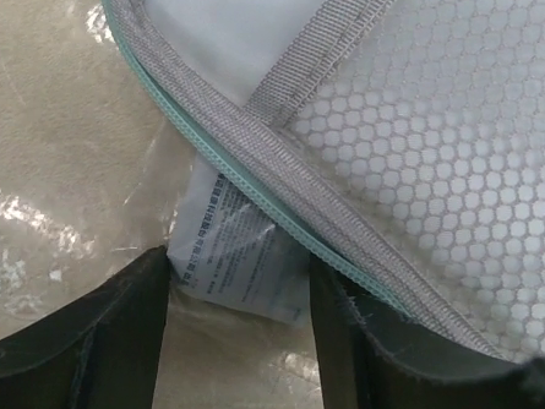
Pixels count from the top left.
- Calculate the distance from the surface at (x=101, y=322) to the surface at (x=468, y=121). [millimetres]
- It's about 86 mm.
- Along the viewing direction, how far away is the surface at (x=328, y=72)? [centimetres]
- Somewhere near 10.5 cm.
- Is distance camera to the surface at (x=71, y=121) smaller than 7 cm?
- nope
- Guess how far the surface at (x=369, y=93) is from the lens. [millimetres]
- It's 104 mm away.
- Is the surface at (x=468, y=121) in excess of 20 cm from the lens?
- nope
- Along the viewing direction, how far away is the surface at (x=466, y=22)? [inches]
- Somewhere near 4.1 in.
